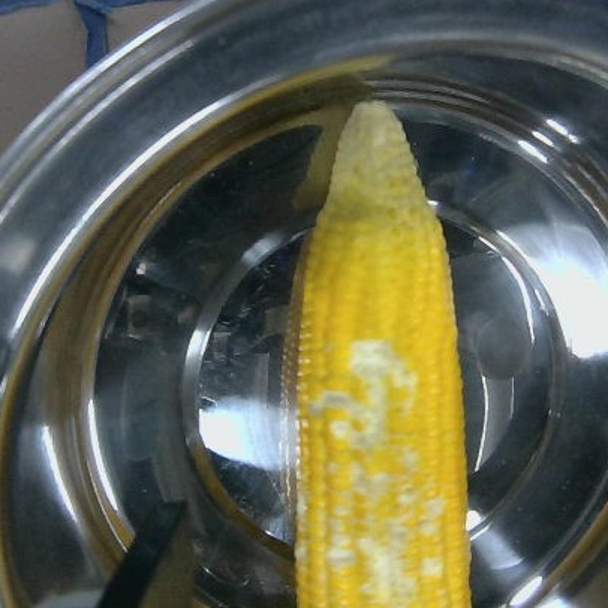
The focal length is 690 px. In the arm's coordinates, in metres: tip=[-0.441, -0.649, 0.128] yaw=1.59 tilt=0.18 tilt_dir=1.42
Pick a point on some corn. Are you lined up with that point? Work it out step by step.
Corn: at (384, 496)
Where the gripper would land: (373, 472)
Error right in the picture ≈ 0.003 m
Error up in the picture ≈ -0.007 m
Picture right, in the arm's axes = (cos(yaw), sin(yaw)) = (cos(1.59), sin(1.59)) = (-0.019, 1.000)
Picture up, in the arm's axes = (-sin(yaw), cos(yaw)) = (-1.000, -0.019)
Move = error right × picture right + error up × picture up = 0.003 × (-0.019, 1.000) + (-0.007) × (-1.000, -0.019) = (0.007, 0.003) m
Goal = tip + move = (-0.441, -0.649) + (0.007, 0.003) = (-0.434, -0.646) m
Length of the move = √(0.007² + 0.003²) = 0.008 m
Lined up (within 0.02 m)? 0.008 < 0.02, so yes
